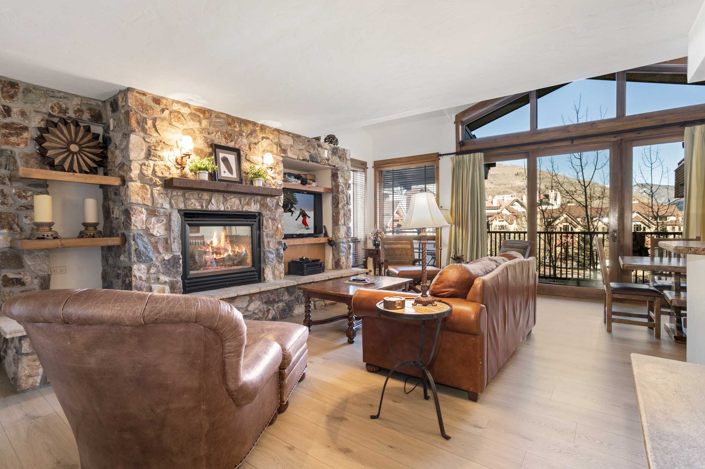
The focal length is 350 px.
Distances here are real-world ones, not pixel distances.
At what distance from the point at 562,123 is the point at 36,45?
617cm

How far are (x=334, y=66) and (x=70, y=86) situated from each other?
2322mm

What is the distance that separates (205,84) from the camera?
119 inches

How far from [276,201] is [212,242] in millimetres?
948

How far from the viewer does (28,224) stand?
9.56 ft

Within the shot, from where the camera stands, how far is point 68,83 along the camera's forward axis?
2.95 m

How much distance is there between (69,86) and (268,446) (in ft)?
11.0

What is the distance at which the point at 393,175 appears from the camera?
7.28 meters

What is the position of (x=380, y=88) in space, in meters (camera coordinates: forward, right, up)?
(3.23, 0.26, 1.36)

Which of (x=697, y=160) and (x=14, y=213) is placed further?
(x=697, y=160)

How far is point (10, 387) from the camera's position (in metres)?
2.54

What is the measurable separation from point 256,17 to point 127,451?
229 centimetres

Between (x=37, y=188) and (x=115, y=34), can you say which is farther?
(x=37, y=188)

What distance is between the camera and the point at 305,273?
15.3ft

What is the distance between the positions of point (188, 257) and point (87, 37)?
195 cm

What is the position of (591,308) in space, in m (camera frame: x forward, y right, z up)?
(4.70, 3.22, -1.00)

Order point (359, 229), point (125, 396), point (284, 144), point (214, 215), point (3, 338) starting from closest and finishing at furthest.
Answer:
point (125, 396) < point (3, 338) < point (214, 215) < point (284, 144) < point (359, 229)

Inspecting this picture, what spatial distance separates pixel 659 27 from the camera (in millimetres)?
2254

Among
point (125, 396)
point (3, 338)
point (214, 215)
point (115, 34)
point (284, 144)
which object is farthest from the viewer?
point (284, 144)

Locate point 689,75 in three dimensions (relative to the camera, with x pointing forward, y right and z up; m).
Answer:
(2.50, 2.42, 1.14)

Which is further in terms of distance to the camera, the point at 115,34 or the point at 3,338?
the point at 3,338

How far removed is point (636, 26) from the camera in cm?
223

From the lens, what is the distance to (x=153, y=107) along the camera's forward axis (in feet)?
10.7
